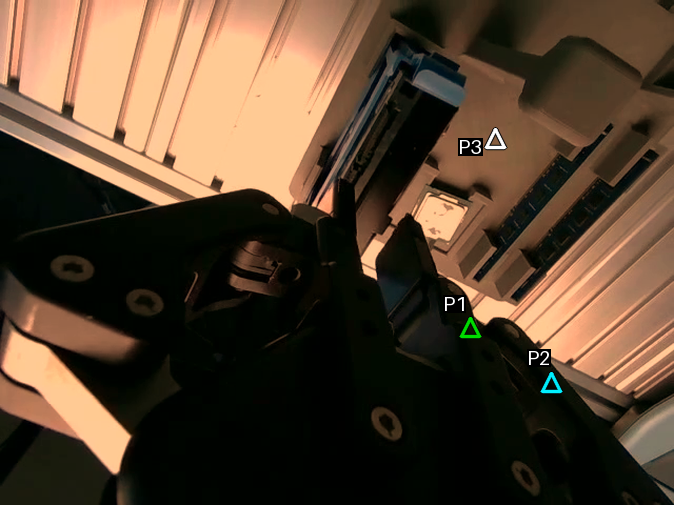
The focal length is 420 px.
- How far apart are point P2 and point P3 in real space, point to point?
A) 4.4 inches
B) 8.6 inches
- B) 8.6 inches
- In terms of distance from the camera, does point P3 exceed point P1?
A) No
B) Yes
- B) Yes
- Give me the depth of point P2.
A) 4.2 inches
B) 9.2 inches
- A) 4.2 inches
